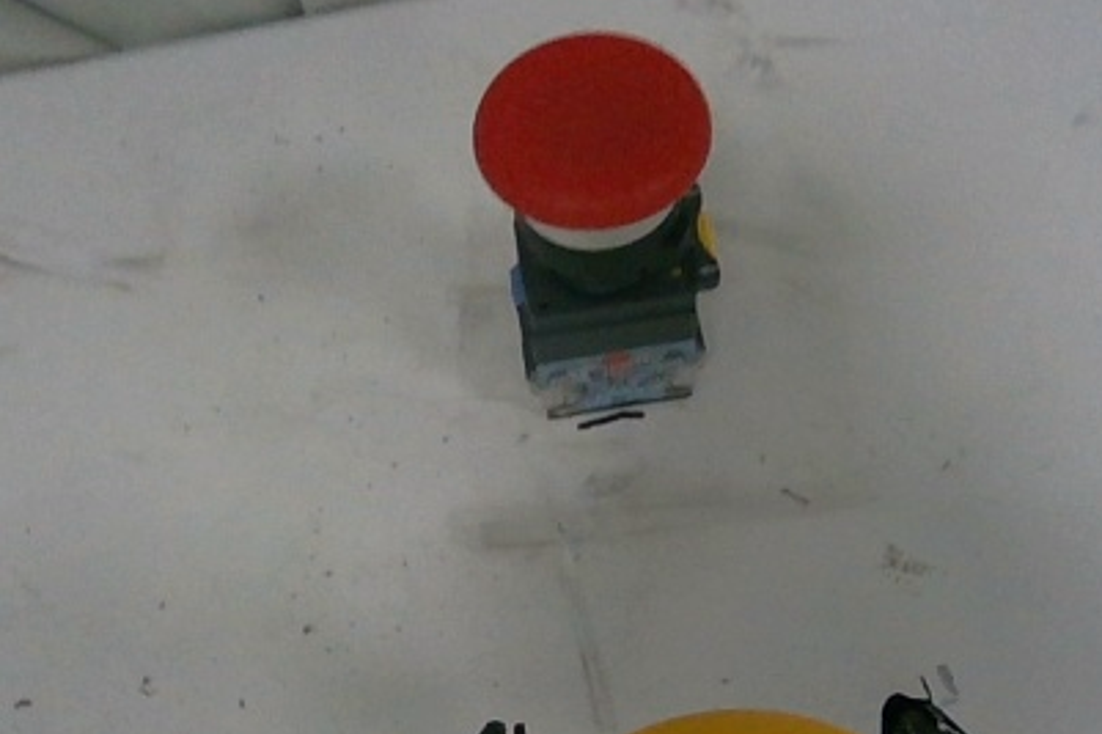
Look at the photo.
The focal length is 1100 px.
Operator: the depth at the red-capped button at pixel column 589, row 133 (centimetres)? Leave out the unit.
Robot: 17.8
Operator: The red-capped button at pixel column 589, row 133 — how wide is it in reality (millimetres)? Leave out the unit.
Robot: 39
